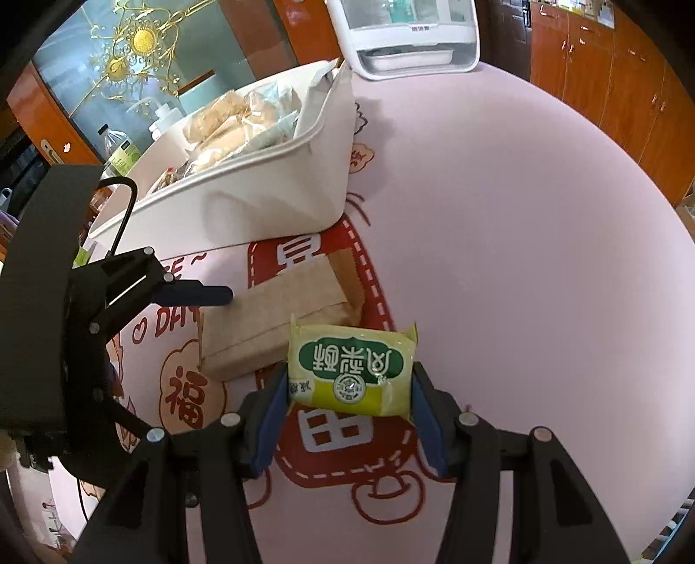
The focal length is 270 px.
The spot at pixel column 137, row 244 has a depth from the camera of 21.4cm.
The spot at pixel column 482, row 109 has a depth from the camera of 25.4cm.
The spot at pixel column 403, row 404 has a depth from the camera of 10.2cm.
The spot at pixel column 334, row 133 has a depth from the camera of 16.6cm.
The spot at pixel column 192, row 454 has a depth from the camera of 6.1cm.
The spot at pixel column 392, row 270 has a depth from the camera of 17.4cm.
